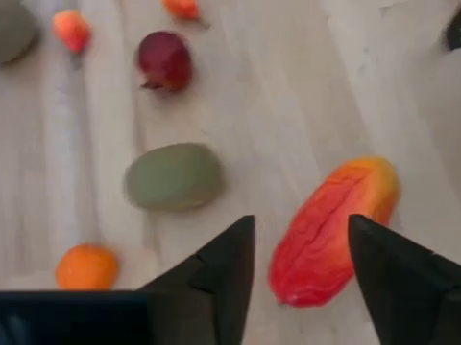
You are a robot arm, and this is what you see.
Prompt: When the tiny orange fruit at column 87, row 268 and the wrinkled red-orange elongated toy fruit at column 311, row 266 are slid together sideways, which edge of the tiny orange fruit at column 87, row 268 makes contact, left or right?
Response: right

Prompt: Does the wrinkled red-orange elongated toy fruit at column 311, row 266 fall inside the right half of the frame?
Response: yes

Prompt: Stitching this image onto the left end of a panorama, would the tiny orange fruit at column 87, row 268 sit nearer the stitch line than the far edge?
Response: no

